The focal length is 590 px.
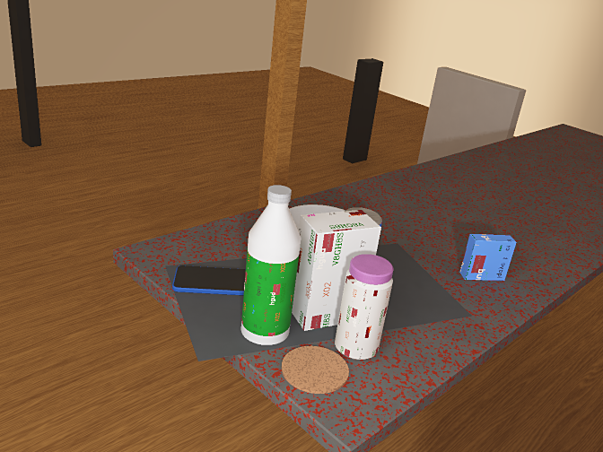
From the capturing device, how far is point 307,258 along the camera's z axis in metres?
0.82

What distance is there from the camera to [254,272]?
0.78 meters

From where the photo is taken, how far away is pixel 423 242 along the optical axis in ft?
3.79

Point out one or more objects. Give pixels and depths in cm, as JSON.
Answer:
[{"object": "bottle", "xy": [271, 271], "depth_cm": 76.5}, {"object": "jar", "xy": [363, 306], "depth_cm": 76.5}, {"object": "phone", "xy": [209, 280], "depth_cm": 93.5}, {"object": "coaster", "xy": [315, 369], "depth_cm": 77.8}]

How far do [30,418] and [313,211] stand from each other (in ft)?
4.08

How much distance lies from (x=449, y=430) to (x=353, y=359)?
1325 millimetres

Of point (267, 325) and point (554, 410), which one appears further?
point (554, 410)

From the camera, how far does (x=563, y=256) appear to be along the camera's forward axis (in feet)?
3.84

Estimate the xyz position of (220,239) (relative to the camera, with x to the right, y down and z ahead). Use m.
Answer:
(-0.148, 0.026, 1.075)

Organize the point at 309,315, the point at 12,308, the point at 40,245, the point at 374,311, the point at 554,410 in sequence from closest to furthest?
the point at 374,311 → the point at 309,315 → the point at 554,410 → the point at 12,308 → the point at 40,245

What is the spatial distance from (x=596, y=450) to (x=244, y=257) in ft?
5.23

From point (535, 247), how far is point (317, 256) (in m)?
0.60

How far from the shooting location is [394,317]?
0.91 metres

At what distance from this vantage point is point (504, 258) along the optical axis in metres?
1.03

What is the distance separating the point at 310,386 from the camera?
75.0 centimetres

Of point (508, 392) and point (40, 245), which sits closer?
point (508, 392)

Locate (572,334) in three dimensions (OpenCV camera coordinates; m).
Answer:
(1.202, 0.479, 2.555)

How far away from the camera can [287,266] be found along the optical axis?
0.77m
